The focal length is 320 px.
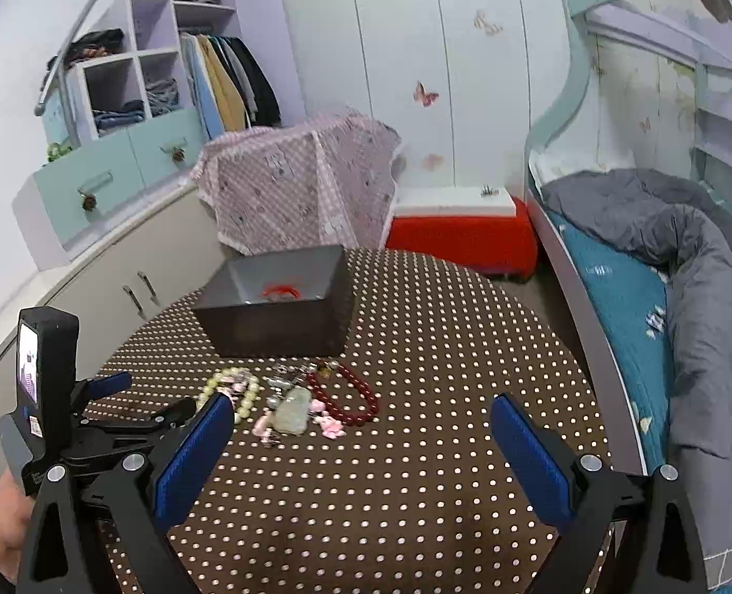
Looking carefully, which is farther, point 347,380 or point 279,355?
point 279,355

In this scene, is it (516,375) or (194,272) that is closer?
(516,375)

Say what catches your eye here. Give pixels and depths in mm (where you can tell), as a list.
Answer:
- box [279, 305]: 259 mm
- red bench [461, 233]: 1343 mm
- grey quilt [684, 259]
- pink checked cloth [299, 191]: 968 mm

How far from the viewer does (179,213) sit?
90.1 centimetres

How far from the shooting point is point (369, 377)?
266 millimetres

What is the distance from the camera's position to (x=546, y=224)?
113.1 cm

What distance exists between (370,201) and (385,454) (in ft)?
3.845

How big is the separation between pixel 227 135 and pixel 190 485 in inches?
50.22

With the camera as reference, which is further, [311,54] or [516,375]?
[311,54]

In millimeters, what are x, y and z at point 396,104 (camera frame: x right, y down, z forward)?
(150, -940, 1366)

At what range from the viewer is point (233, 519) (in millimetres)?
169

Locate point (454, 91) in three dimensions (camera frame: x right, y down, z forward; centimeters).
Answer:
(42.1, -97.9, 125.9)

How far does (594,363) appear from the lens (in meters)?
0.669

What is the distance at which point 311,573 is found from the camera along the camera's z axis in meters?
0.137

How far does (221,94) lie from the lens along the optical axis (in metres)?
1.010

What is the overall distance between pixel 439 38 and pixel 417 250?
1.051m

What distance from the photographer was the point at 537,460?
70 millimetres

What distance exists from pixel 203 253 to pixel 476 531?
1120 millimetres
